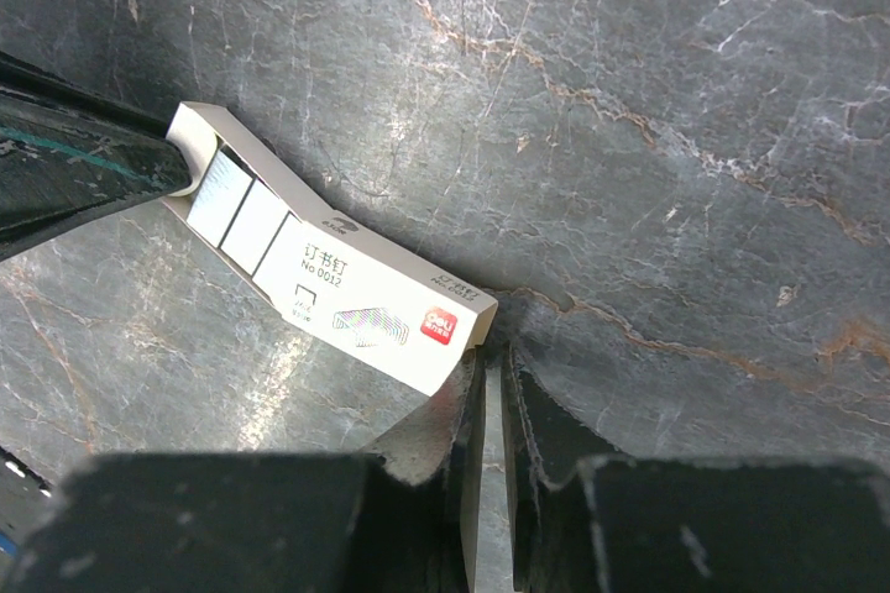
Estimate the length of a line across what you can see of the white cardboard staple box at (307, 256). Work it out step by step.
Real size ~ 3.1 cm
Opposite edges: (273, 306), (339, 212)
Size in pixels = sqrt((339 - 273)**2 + (306 - 212)**2) = 115 px
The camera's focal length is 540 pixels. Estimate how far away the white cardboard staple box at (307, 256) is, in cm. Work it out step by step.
Distance from the camera = focal length * real size / size in pixels = 540 * 3.1 / 115 = 14.6 cm
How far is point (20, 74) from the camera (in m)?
0.13
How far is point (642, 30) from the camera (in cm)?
11.5
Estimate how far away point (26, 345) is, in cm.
21.8
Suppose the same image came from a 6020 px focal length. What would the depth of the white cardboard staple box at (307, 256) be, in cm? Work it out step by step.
Distance from the camera = focal length * real size / size in pixels = 6020 * 3.1 / 115 = 162.3 cm
